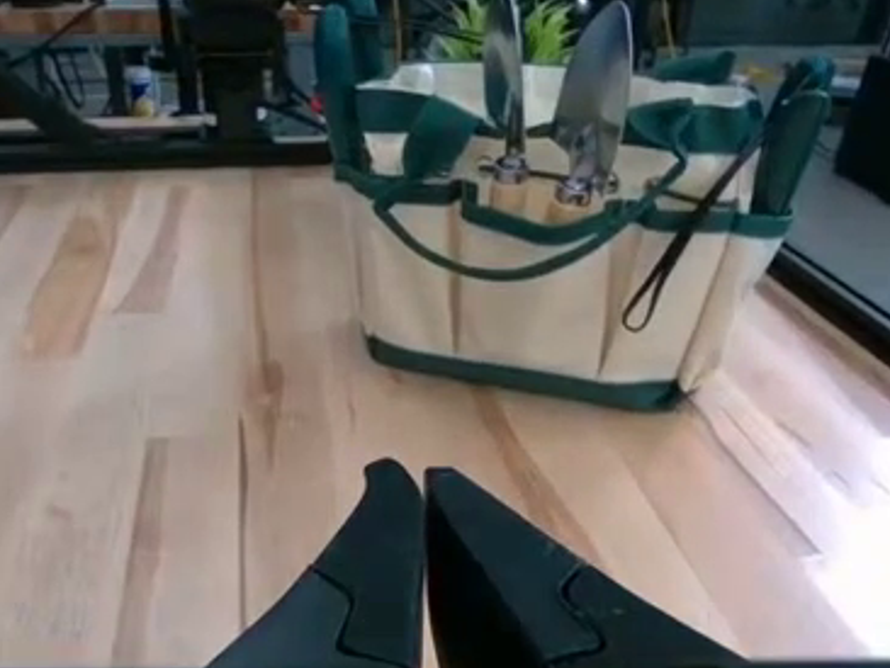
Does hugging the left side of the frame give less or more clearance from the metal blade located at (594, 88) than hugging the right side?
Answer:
more
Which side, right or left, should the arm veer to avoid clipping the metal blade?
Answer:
left
